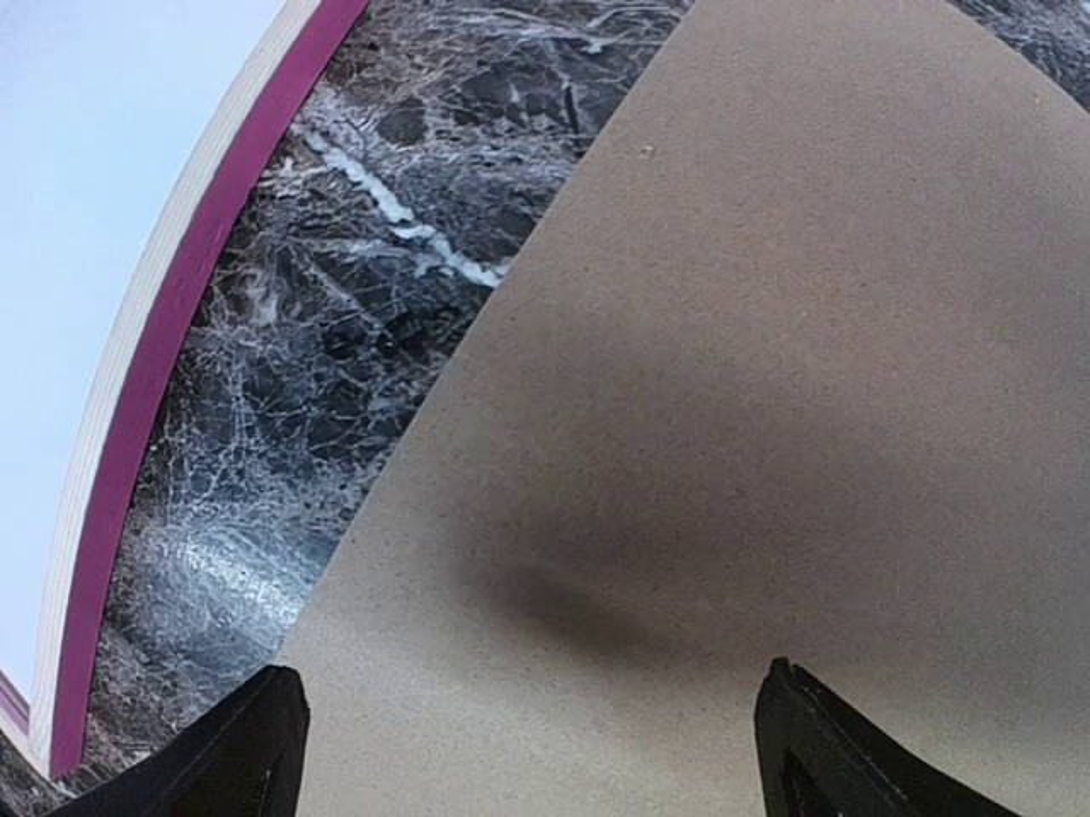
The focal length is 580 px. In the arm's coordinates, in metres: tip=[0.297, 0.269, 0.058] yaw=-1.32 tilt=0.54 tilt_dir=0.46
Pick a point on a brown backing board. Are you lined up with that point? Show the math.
Brown backing board: pixel (758, 416)
Where the gripper would land: (553, 636)
Error right in the image: about 0.050 m
Error up in the image: about 0.053 m
Image right, in the arm's axes = (cos(yaw), sin(yaw)) = (cos(-1.32), sin(-1.32)) = (0.248, -0.969)
Image up, in the arm's axes = (-sin(yaw), cos(yaw)) = (0.969, 0.248)
Move = error right * image right + error up * image up = 0.050 * (0.248, -0.969) + 0.053 * (0.969, 0.248) = (0.064, -0.035) m
Target = tip + move = (0.297, 0.269) + (0.064, -0.035) = (0.361, 0.234) m
Distance to move = sqrt(0.064^2 + (-0.035)^2) = 0.073 m
Lined up (within 0.02 m)? 0.073 >= 0.02, so no
